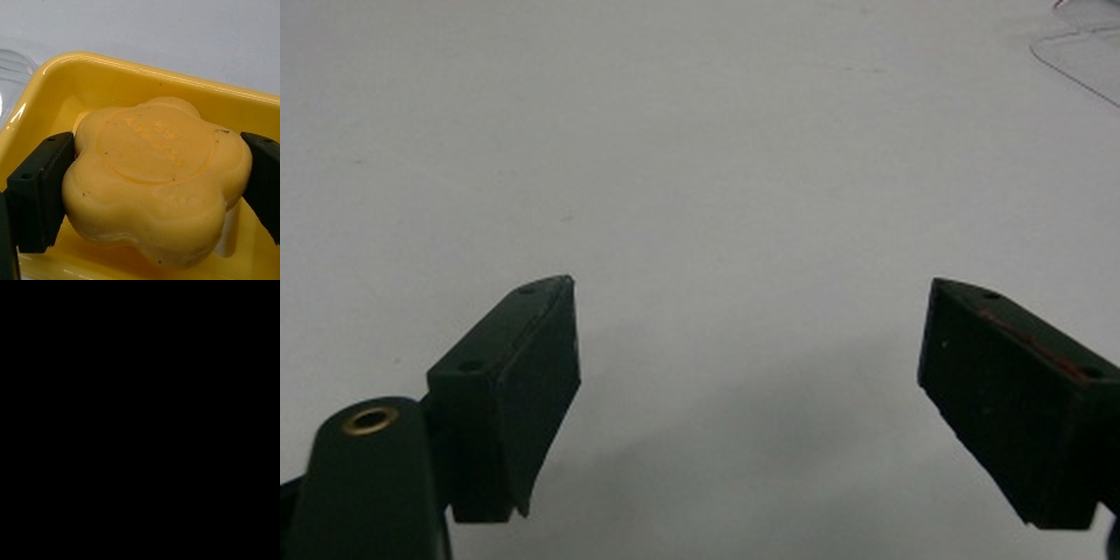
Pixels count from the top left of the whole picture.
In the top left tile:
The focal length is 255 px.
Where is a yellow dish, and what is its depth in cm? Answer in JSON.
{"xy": [179, 82], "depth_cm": 11.0}
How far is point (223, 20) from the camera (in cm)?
17.7
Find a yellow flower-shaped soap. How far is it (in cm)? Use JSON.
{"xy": [155, 169], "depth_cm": 6.9}
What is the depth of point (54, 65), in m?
0.114
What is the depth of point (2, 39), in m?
0.168
